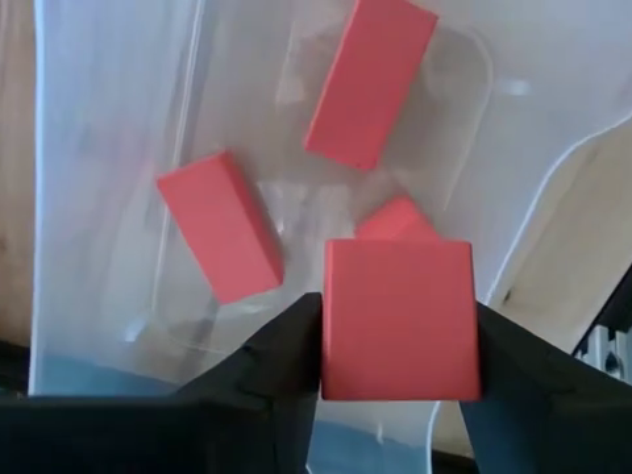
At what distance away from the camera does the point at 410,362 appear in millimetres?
81

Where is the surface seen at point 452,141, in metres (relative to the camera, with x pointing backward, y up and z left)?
(-0.180, 0.041, -0.059)

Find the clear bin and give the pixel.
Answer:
(583,120)

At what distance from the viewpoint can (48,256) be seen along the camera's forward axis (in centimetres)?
20.5

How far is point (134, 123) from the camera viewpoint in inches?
7.15

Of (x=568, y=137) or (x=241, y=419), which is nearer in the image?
(x=241, y=419)

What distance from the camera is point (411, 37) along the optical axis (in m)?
0.145

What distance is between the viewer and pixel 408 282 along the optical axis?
85 millimetres

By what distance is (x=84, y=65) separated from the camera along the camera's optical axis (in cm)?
17.4

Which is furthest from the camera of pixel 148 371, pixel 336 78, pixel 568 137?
pixel 148 371

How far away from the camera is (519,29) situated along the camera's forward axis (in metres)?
0.163

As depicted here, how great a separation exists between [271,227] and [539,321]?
146mm

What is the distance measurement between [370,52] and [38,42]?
5.03 inches

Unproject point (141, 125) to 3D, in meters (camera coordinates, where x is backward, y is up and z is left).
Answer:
(-0.182, 0.046, 0.072)

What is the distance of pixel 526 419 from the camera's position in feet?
0.207

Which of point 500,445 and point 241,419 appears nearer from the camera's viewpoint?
point 241,419

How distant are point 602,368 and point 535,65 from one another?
0.158 metres

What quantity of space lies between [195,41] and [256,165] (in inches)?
2.07
